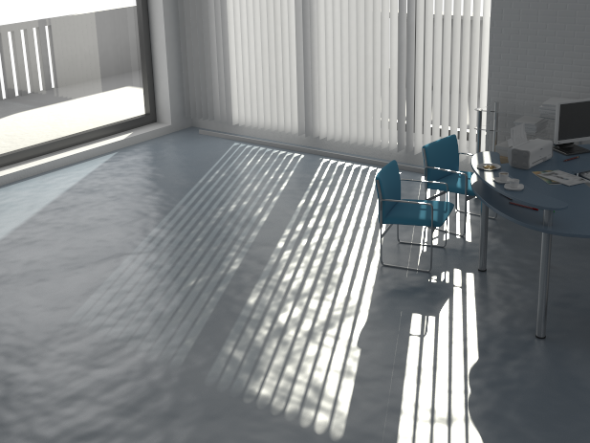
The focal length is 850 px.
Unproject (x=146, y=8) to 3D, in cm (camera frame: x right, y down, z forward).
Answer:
(-183, -264, 1028)

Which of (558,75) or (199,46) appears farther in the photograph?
(199,46)

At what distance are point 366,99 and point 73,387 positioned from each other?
5063 millimetres

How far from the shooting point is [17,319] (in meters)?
5.90

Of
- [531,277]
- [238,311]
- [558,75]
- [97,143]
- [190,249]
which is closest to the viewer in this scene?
[238,311]

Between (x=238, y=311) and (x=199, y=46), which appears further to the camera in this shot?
(x=199, y=46)

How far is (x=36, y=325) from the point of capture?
5800 millimetres

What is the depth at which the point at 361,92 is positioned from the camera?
9.14 m

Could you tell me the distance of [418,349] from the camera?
17.8ft

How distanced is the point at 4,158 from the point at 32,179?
43 centimetres

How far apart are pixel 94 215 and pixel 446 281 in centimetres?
338

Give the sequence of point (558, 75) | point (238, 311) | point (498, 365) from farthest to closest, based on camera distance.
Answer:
point (558, 75)
point (238, 311)
point (498, 365)

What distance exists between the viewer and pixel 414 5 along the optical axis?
8.50 meters

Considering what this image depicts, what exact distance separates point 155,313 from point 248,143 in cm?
444

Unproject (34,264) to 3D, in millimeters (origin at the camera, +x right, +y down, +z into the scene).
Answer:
(-2110, 351, 6800)

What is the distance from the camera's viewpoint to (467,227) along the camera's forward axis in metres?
7.36

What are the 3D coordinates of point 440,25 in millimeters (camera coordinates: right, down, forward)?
(1434, -1938, 8379)

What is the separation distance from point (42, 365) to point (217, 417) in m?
1.30

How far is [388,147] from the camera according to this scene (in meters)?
9.25

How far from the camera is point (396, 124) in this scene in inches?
357

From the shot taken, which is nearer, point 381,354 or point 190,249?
point 381,354

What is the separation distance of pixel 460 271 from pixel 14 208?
4307 millimetres

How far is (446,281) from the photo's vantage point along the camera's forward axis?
6343 mm
